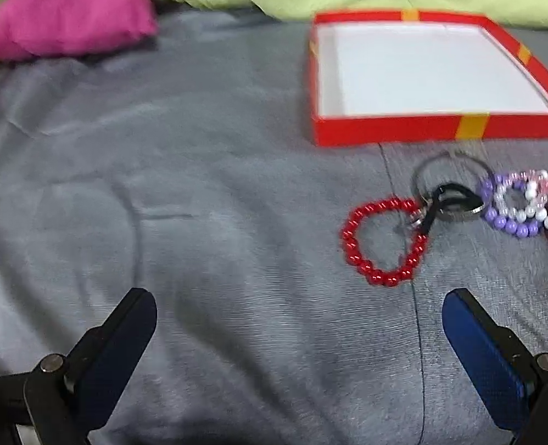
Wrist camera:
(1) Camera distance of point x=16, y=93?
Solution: 45.5 cm
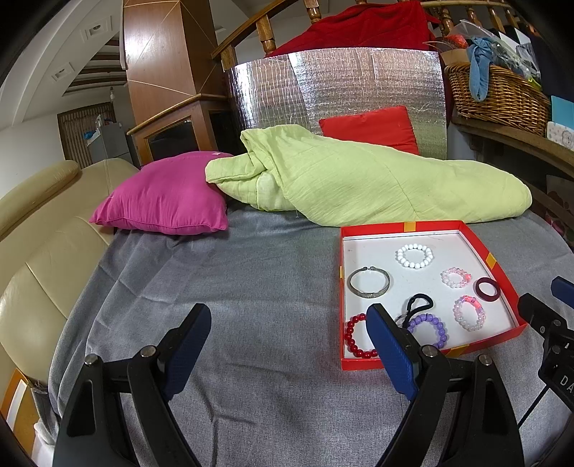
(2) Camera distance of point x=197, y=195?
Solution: 49.1 cm
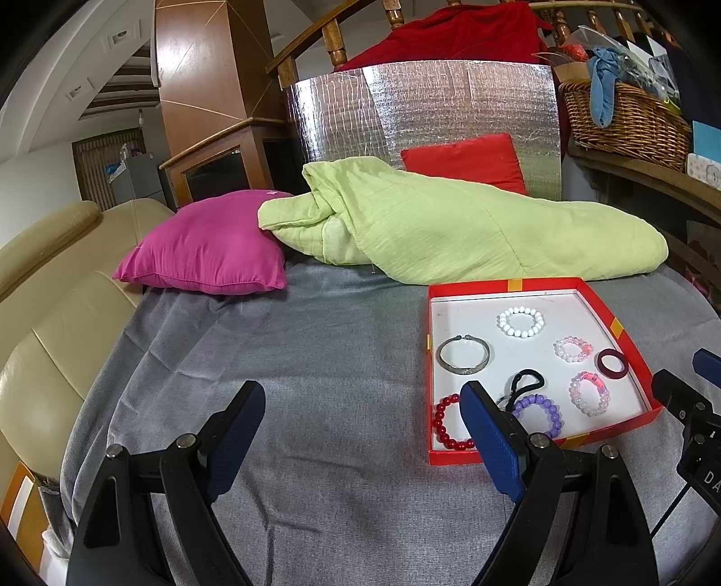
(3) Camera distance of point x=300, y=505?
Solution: 20.0 cm
